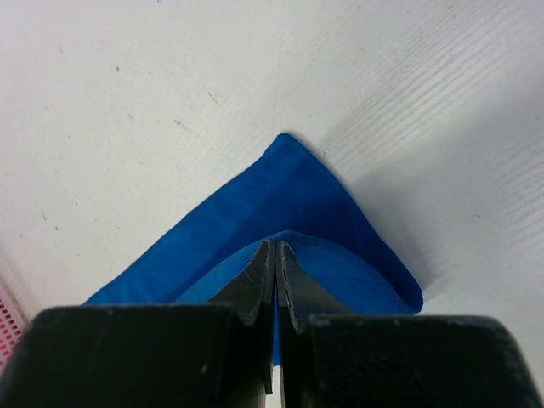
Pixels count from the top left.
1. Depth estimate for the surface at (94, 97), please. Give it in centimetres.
31.7 centimetres
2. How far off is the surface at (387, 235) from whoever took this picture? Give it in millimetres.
215 millimetres
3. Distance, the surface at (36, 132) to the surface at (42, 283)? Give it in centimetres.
24.1 centimetres
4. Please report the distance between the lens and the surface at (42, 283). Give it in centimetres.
49.6 centimetres
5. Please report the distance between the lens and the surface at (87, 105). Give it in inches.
12.8 inches
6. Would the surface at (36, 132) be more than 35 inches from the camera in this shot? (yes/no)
no
